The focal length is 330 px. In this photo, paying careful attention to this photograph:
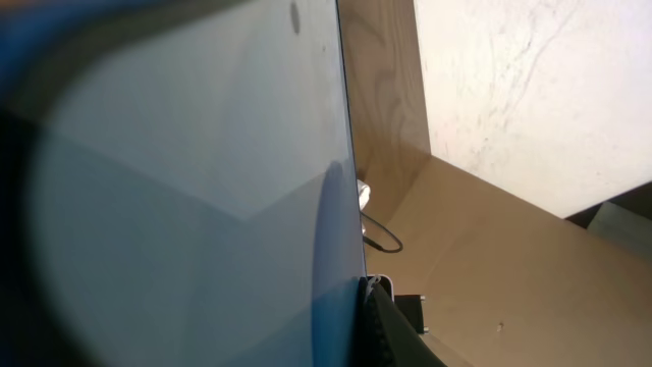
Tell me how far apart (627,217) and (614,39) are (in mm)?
614

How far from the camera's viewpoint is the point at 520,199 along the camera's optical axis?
0.821 metres

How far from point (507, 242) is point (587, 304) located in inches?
7.76

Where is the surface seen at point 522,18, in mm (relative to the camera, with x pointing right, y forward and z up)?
(203, 344, 173)

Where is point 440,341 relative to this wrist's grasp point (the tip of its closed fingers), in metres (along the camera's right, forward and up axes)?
(0.276, 0.711, -0.350)

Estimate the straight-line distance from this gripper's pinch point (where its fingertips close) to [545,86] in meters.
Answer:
0.453

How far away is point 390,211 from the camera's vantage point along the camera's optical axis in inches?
34.60

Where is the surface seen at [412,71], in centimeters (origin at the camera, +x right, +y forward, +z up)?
(12.9, 51.0, 17.3)

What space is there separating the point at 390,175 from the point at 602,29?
44.1cm

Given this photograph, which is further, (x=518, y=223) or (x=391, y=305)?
(x=518, y=223)

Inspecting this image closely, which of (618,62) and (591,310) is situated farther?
(591,310)

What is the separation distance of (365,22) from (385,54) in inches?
3.11

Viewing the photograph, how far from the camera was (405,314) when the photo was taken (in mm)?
193

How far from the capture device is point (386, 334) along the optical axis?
65 millimetres

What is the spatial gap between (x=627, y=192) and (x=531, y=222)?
0.872 ft

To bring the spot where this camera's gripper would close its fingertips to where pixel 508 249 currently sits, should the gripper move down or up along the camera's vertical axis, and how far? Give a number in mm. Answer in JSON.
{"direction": "down", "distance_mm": 124}

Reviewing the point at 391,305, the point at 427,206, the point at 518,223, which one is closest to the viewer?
the point at 391,305

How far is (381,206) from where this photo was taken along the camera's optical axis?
0.769m

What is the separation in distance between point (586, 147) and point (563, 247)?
1.237 feet

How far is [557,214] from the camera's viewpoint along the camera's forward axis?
783 mm

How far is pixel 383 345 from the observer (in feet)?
0.206

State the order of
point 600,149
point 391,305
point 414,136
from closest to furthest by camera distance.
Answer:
1. point 391,305
2. point 600,149
3. point 414,136

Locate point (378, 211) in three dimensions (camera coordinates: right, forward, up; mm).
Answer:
(117, 780, -64)

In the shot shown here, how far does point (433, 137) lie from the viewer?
0.811 meters

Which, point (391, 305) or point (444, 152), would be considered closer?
point (391, 305)

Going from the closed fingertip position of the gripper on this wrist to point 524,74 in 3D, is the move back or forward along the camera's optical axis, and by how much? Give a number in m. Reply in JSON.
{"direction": "forward", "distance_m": 0.324}

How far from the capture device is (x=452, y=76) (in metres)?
0.521
